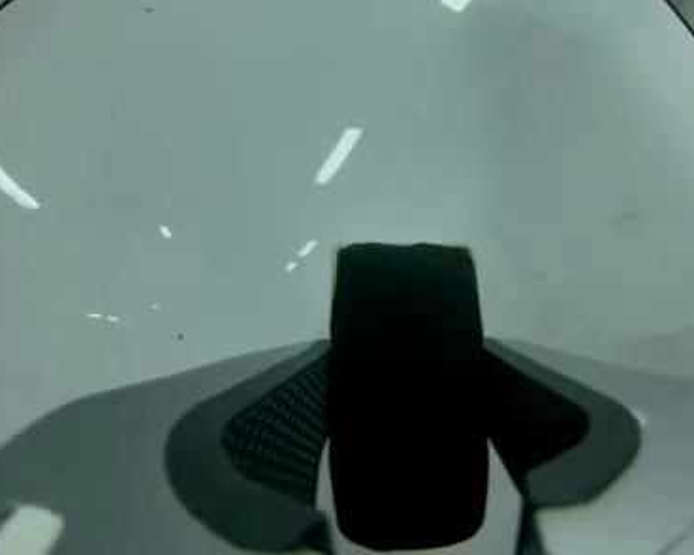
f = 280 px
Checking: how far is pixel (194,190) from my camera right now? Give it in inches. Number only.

6.4

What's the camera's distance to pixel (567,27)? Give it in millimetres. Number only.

133

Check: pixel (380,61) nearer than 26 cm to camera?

yes

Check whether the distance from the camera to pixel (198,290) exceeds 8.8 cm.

yes

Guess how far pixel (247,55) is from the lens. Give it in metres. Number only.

0.151

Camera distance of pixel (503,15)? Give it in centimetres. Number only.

14.2

